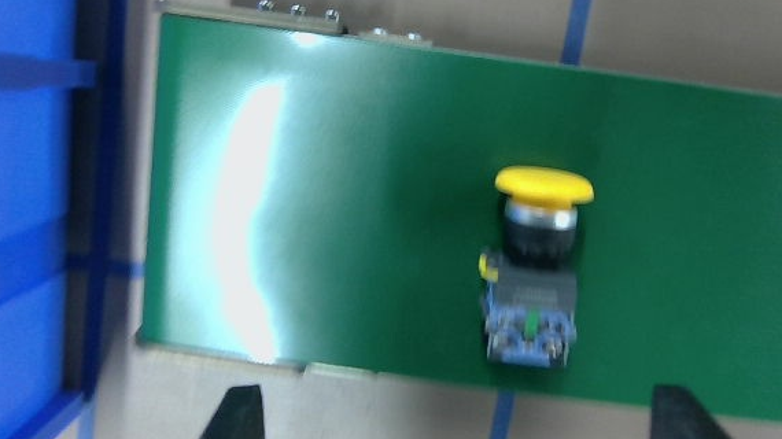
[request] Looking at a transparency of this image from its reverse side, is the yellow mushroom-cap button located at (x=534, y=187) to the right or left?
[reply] left
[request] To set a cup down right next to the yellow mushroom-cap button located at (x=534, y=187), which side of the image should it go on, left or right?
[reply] right
